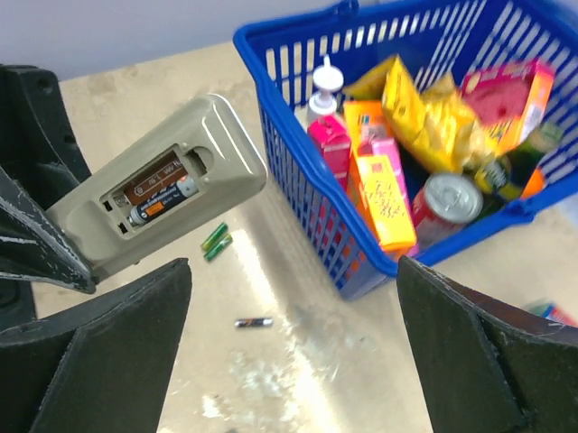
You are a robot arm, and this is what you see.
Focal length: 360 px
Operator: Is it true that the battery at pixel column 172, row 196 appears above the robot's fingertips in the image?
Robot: yes
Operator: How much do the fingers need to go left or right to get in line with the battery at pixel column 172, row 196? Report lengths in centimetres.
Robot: 5.6 centimetres to the left
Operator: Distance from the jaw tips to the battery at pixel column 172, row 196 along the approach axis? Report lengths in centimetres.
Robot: 3.3 centimetres
